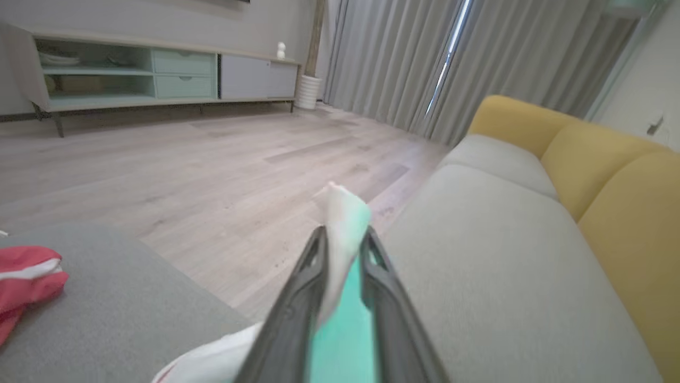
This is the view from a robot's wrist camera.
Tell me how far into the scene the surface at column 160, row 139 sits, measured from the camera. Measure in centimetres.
Measured from the camera, the surface at column 160, row 139 is 157.9 cm away.

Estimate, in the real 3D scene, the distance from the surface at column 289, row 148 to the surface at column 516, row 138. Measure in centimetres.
The distance separating the surface at column 289, row 148 and the surface at column 516, row 138 is roughly 180.1 cm.

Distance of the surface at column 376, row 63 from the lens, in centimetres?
From the viewpoint of this photo, the surface at column 376, row 63 is 321.3 cm away.

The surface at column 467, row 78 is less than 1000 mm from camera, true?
no

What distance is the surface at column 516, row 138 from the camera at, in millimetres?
The camera sees the surface at column 516, row 138 at a depth of 2081 mm.

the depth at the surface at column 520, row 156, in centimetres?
Measured from the camera, the surface at column 520, row 156 is 168.9 cm away.

